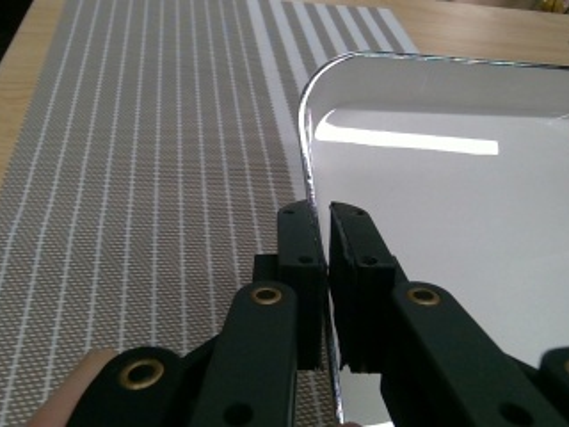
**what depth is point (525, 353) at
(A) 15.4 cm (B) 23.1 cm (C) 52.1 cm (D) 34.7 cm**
A

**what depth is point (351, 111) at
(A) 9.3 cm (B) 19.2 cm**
B

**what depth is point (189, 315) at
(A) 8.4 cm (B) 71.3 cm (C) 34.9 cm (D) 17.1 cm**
D

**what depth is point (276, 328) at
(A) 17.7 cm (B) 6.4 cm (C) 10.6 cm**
B

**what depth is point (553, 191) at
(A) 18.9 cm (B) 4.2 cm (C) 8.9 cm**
A

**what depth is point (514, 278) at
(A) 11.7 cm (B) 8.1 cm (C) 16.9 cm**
C

